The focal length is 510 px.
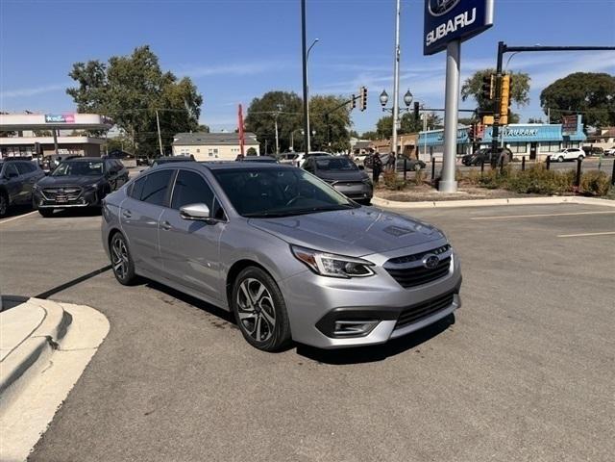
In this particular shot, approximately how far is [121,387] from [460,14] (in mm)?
17236

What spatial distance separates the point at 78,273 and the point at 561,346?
6163 mm

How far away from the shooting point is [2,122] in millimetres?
46562

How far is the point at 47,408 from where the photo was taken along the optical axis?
11.5ft

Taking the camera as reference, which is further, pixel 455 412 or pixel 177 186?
pixel 177 186

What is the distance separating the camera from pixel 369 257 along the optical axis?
377 centimetres

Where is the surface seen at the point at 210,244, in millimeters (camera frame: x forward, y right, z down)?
(4648, -877, 127)

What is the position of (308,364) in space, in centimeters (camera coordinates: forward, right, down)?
(405, 1, 105)

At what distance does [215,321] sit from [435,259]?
2.26 m

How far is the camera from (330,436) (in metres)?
3.07

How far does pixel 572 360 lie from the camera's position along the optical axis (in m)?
4.05

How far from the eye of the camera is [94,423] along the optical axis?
3281 millimetres

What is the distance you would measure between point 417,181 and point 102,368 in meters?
18.1

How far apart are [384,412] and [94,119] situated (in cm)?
5189

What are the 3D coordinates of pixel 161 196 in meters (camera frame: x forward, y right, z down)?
(5.74, -1.63, -0.38)

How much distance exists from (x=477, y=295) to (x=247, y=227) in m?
2.96

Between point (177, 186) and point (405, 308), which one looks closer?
point (405, 308)

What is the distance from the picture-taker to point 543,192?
17688 millimetres

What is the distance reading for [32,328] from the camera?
15.1ft

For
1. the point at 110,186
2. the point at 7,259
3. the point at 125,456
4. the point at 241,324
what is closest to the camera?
the point at 125,456

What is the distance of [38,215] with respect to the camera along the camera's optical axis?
1537cm

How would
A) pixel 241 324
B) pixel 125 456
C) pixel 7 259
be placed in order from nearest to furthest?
pixel 125 456
pixel 241 324
pixel 7 259

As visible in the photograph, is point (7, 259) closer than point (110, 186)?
Yes
